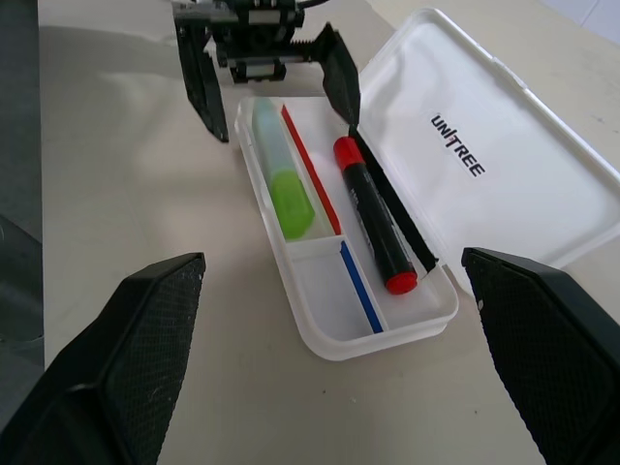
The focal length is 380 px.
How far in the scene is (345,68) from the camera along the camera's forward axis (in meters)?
0.24

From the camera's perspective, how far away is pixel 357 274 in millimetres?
208

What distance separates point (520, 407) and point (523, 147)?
175mm

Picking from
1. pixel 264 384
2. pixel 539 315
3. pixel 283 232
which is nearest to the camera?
pixel 539 315

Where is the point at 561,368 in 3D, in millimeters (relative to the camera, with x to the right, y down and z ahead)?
(44, 23, 64)

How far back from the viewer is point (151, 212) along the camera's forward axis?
8.42 inches

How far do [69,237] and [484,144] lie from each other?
236mm

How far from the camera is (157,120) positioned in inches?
10.32

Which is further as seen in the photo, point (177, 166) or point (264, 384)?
point (177, 166)

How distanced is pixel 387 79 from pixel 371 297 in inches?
6.67

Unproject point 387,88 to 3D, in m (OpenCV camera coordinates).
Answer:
(0.062, -0.105, 0.278)

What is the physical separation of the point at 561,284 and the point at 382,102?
23.6cm

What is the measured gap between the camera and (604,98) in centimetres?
47.4

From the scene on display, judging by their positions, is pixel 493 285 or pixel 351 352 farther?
pixel 351 352

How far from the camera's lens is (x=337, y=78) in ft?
0.81

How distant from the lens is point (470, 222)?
22.2 cm

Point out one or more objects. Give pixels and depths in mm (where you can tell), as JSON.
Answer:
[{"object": "red marker", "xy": [374, 218], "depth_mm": 217}, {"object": "green marker", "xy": [280, 170], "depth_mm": 229}, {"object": "open pencil case", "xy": [320, 320]}]

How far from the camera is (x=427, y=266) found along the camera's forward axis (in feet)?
0.72
